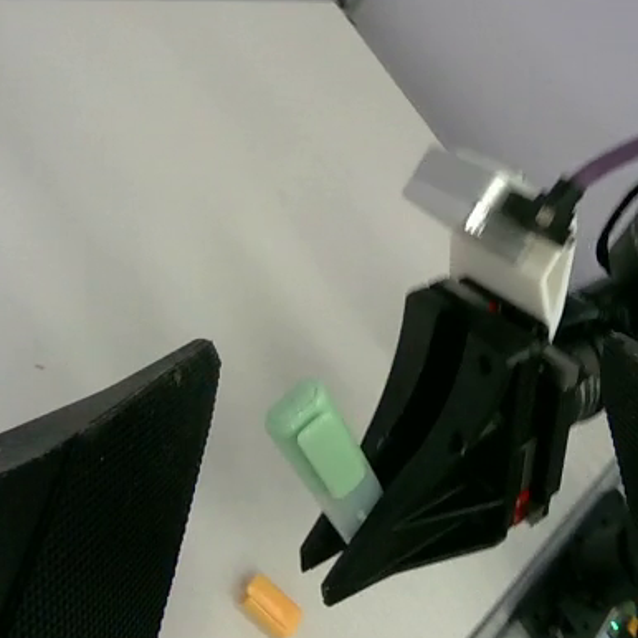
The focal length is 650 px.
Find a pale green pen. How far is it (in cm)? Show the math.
Position in the image: (306, 423)
Opposite edges: (301, 478), (354, 441)
Size in the image = sqrt((354 - 301)**2 + (478 - 441)**2) = 65 px
Real size ~ 2.2 cm
Depth = focal length * real size / size in the image = 650 * 2.2 / 65 = 22.0 cm
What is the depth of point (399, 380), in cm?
27.3
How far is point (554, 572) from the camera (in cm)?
58.3
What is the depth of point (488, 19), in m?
0.84
